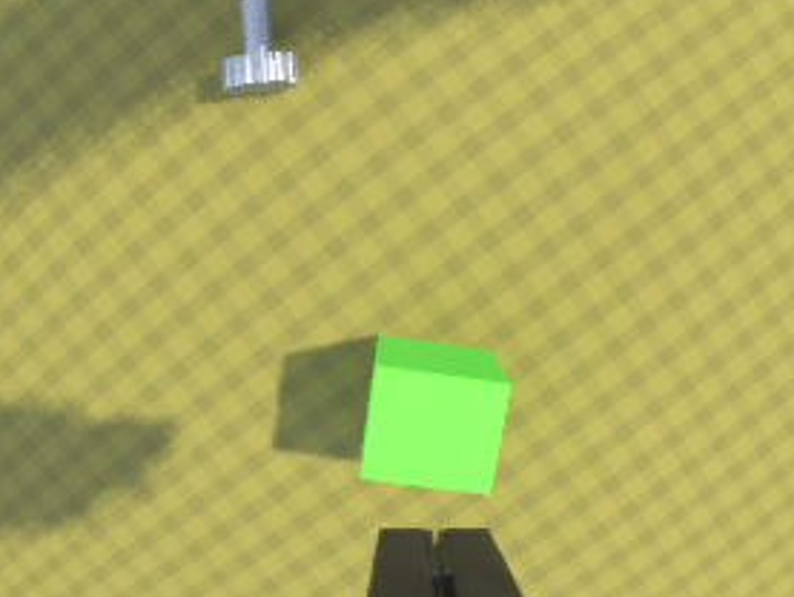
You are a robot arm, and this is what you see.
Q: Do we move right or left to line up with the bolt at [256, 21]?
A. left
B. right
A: A
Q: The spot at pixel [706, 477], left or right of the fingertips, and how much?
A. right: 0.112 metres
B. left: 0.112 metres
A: A
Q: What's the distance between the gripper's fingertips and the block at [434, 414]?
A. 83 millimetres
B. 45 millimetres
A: A
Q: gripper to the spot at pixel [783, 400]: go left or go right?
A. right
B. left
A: A
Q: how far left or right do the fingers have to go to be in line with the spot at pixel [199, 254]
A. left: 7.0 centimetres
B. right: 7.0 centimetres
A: A
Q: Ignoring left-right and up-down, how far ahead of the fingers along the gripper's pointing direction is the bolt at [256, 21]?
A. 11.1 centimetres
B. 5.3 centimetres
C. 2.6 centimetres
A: A
